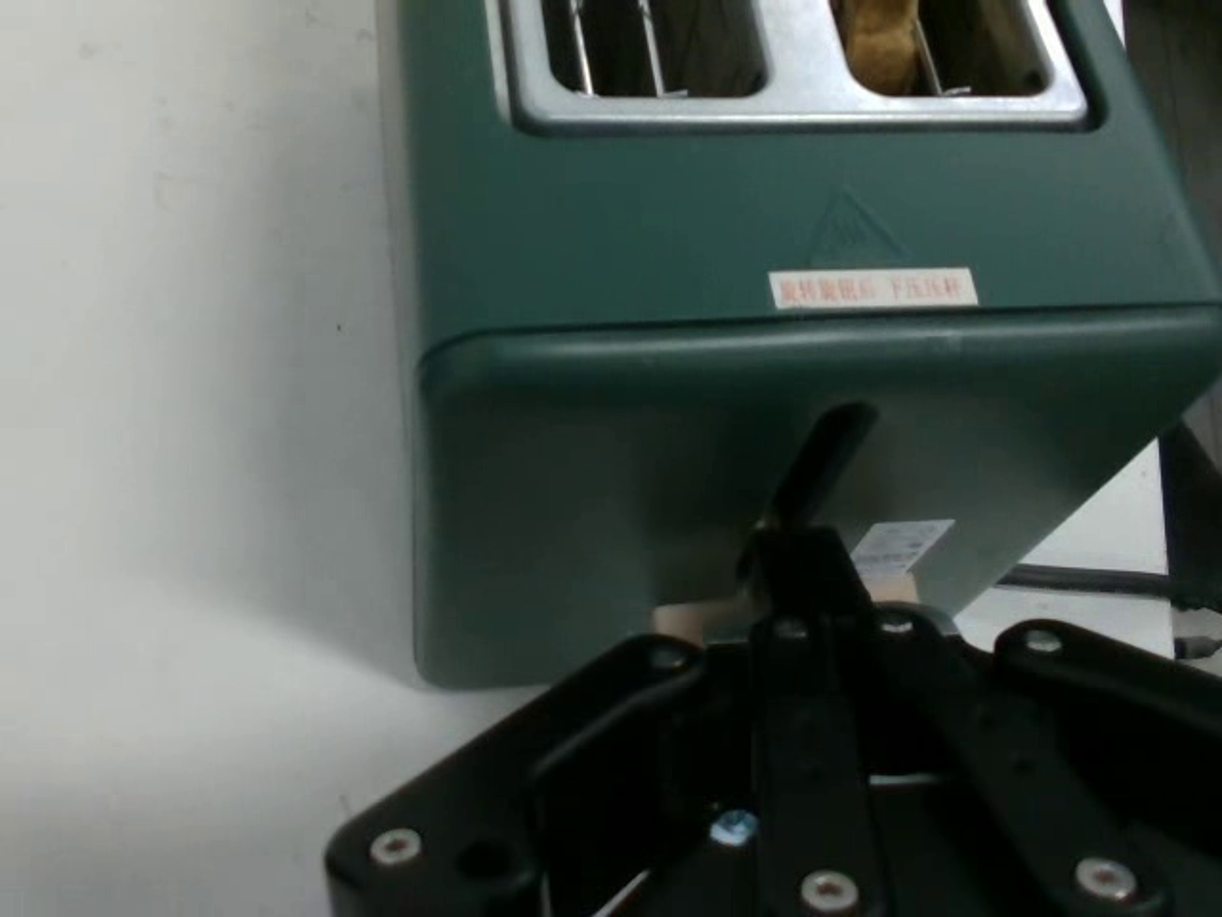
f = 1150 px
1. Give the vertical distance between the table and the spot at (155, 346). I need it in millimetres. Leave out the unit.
0
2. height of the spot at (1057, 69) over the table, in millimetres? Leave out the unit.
164
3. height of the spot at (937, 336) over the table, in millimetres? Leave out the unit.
162
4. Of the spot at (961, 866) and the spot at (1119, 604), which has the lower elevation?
spot at (1119, 604)
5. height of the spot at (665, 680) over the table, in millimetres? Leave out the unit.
160
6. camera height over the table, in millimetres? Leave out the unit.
293
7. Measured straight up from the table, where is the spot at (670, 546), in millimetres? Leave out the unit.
101
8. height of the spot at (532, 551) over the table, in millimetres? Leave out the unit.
101
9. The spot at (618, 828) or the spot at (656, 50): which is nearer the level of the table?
spot at (656, 50)
